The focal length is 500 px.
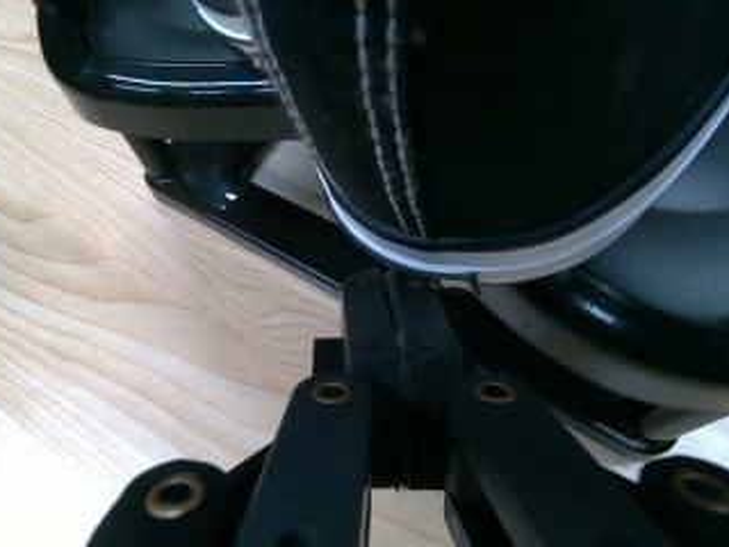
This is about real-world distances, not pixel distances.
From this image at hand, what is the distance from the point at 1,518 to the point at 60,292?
10.4 cm

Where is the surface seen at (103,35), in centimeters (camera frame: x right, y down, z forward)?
(-9.6, -8.8, 17.7)

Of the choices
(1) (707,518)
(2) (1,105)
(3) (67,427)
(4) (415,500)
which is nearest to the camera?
(1) (707,518)

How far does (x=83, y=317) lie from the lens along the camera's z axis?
23.9 cm

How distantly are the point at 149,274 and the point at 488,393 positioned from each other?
0.708 feet

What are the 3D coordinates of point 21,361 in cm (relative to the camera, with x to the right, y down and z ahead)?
(-16.5, 4.2, 23.0)

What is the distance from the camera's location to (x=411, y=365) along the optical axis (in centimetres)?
7.9

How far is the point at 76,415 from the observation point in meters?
0.217

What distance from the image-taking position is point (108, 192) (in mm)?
273

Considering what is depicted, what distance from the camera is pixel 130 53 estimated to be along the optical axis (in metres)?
0.170

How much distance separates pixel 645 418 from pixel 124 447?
209 millimetres

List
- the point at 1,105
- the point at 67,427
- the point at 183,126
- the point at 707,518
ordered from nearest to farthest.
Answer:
the point at 707,518
the point at 183,126
the point at 67,427
the point at 1,105

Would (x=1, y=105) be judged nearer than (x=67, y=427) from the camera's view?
No

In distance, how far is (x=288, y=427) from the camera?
0.212ft

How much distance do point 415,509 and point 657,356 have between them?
11.6 centimetres

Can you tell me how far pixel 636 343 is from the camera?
11.5 centimetres

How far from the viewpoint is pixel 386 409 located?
0.265ft

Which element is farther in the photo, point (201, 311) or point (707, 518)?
point (201, 311)

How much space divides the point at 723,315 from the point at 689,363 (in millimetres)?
16

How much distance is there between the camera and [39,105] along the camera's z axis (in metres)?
0.310

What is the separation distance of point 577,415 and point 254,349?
0.453 ft

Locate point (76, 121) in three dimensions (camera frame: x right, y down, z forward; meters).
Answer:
(-0.181, -0.095, 0.301)

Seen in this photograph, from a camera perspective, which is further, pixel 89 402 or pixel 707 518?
pixel 89 402
